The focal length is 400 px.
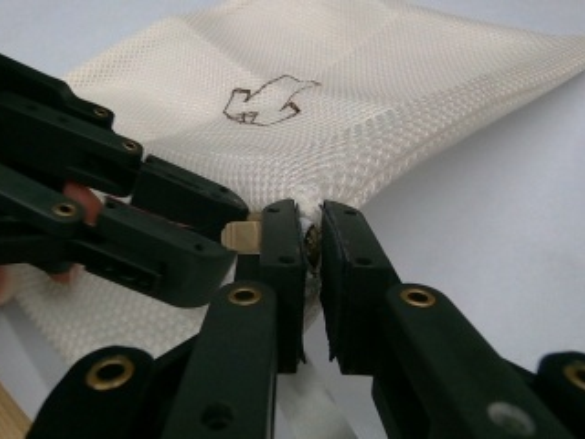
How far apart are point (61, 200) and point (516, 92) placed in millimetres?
216

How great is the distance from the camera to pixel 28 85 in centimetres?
13.8

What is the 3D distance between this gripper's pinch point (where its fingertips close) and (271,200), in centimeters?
2.4

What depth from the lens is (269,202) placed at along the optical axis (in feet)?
0.43

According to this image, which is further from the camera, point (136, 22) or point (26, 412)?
point (136, 22)

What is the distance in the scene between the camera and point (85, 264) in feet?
0.35

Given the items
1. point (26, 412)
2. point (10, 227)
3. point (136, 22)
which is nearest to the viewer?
point (10, 227)

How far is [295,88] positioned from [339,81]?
3.2 cm

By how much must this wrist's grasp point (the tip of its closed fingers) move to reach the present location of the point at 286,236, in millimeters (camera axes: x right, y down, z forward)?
(-5, -3, -24)

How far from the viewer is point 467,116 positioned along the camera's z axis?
179 mm

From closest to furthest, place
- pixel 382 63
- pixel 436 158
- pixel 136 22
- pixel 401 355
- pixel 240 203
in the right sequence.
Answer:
1. pixel 401 355
2. pixel 240 203
3. pixel 436 158
4. pixel 382 63
5. pixel 136 22

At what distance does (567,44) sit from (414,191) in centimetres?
17.7

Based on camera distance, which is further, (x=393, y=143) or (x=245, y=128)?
(x=245, y=128)

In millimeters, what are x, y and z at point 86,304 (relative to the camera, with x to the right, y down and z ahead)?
(-87, 36, 163)

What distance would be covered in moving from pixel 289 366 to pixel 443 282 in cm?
12.8

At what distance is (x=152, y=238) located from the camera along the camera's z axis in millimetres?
89

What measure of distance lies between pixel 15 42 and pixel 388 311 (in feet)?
1.38

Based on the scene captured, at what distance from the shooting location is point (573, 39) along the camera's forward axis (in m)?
0.29

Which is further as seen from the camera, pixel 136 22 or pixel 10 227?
pixel 136 22

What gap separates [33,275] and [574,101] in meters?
0.33

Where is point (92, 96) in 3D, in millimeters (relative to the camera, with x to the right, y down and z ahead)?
(-146, -90, 281)

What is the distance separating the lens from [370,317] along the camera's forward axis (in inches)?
3.04

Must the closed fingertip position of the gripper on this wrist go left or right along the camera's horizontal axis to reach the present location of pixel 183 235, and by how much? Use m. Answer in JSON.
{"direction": "left", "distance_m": 0.030}

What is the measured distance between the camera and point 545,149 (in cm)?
23.5

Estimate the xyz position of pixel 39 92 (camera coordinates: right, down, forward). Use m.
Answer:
(-0.093, -0.046, 0.140)

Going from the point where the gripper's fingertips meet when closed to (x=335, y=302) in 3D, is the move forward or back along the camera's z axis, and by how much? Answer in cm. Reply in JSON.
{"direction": "back", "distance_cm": 3.0}

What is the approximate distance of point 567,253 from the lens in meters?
0.19
